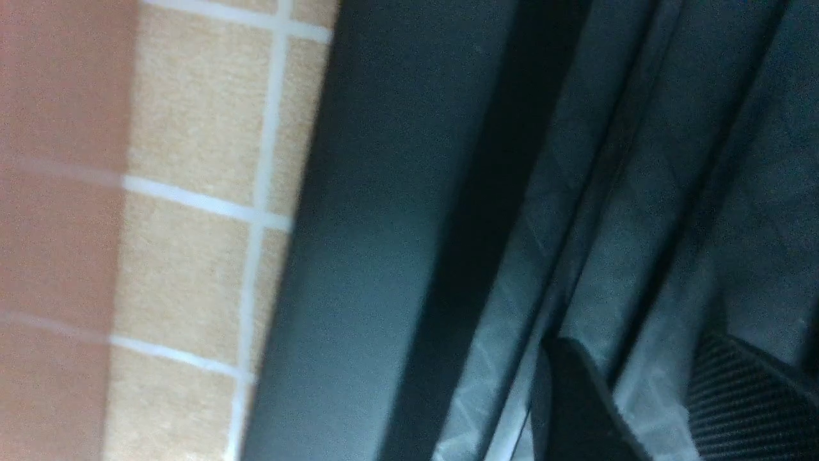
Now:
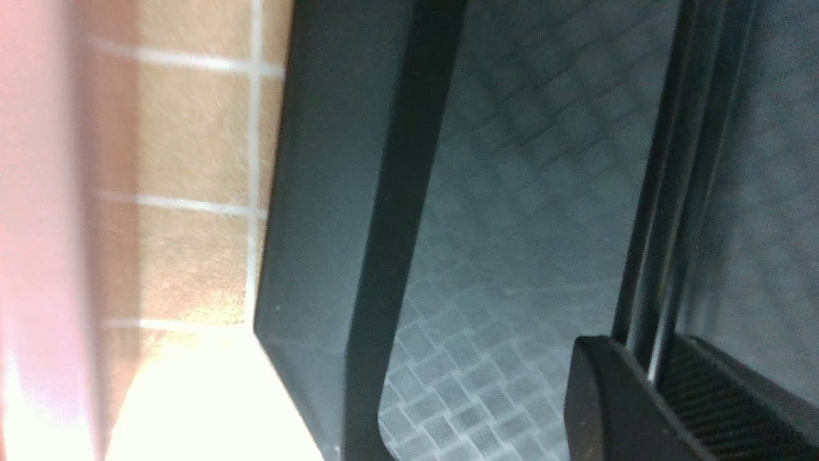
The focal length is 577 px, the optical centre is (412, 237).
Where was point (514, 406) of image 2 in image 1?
out of view
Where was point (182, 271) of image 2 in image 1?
[154, 424]
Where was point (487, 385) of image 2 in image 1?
out of view
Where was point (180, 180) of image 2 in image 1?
[160, 326]
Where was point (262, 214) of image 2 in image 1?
[252, 378]
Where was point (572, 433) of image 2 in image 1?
on the gripper
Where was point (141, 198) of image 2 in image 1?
[115, 338]
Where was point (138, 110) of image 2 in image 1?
[120, 242]
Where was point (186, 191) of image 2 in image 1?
[167, 338]
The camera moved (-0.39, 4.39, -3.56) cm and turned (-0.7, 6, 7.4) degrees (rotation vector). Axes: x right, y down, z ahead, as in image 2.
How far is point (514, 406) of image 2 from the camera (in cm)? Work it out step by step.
Same point in image 1: out of view, so can't triangulate
Depth: about 16.6 cm
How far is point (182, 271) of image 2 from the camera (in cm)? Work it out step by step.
Same point in image 1: (154, 424)
Lens distortion: small
Corrected for the turn = (154, 424) rotated by (0.7, -6, -7.4) degrees = (107, 463)
Disparity in y = 463 - 271 = 192 px
Pixels from centre = 463 - 237 = 226 px
Depth = (focal length * move down - pixels from centre * move ahead) / disparity = (577 * 4.39 - 226 * (-3.56)) / 192 = (2533.03 - (-804.56)) / 192 = 3337.59 / 192 = 17.4 cm
